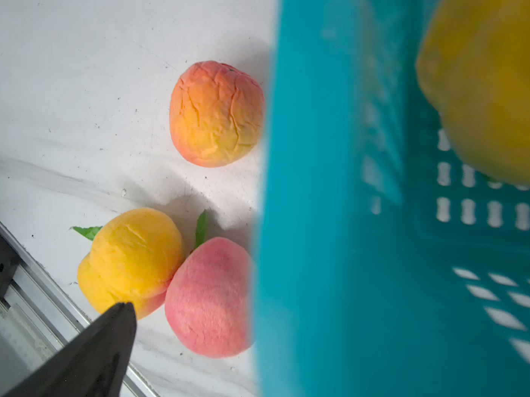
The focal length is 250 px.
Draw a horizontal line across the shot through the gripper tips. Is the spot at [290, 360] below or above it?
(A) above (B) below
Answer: (B) below
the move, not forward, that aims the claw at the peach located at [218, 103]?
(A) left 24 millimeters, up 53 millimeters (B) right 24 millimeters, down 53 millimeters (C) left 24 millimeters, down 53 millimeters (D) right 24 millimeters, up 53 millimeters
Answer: (A) left 24 millimeters, up 53 millimeters
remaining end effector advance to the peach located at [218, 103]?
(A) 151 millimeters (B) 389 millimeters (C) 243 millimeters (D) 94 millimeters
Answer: (D) 94 millimeters
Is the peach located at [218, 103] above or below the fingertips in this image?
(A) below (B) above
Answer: (B) above
